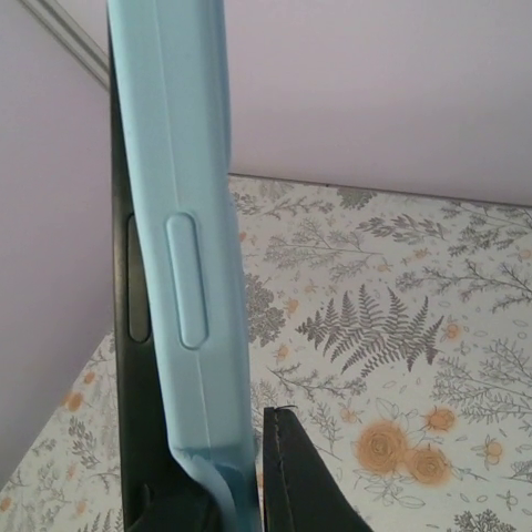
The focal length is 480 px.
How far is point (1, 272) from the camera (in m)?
0.677
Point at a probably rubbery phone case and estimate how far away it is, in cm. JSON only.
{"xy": [166, 32], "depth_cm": 5.4}
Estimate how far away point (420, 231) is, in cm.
50.7
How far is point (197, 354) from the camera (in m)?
0.063
